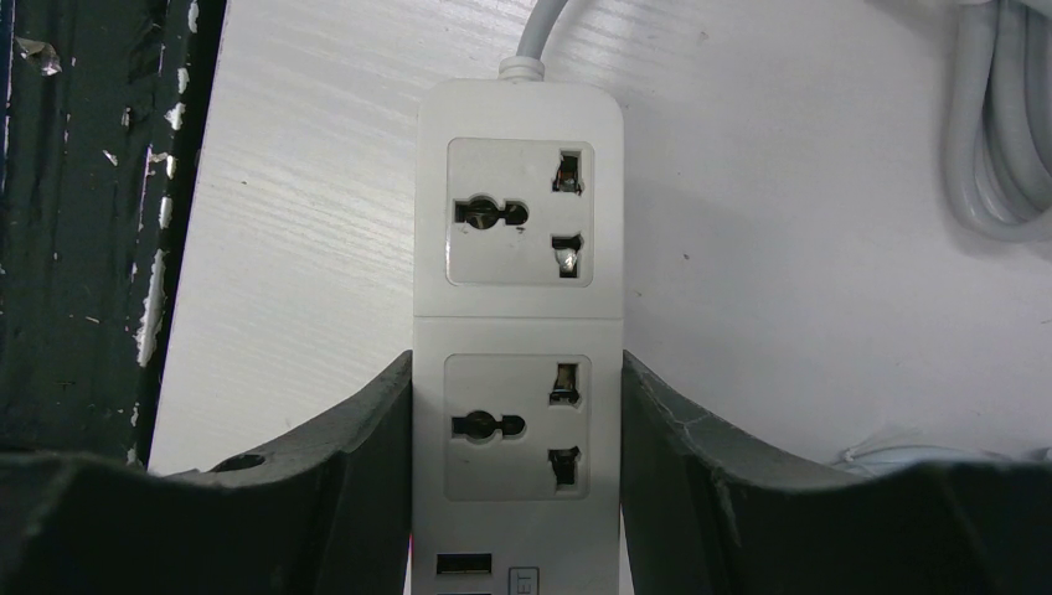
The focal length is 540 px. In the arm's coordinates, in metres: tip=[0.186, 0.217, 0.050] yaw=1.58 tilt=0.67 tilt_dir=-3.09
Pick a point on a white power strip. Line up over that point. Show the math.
White power strip: pixel (520, 143)
Where the gripper would land: (517, 359)
Gap right in the picture ~ 0.002 m
Gap up in the picture ~ 0.057 m
Picture right, in the arm's axes = (cos(yaw), sin(yaw)) = (cos(1.58), sin(1.58)) = (-0.009, 1.000)
Picture up, in the arm's axes = (-sin(yaw), cos(yaw)) = (-1.000, -0.009)
Move = gap right * picture right + gap up * picture up = 0.002 * (-0.009, 1.000) + 0.057 * (-1.000, -0.009) = (-0.057, 0.001) m
New position = tip + move = (0.186, 0.217) + (-0.057, 0.001) = (0.129, 0.218) m
Length of the move = sqrt((-0.057)**2 + 0.001**2) = 0.057 m
Lined up before the move (within 0.02 m)? 0.057 >= 0.02, so no
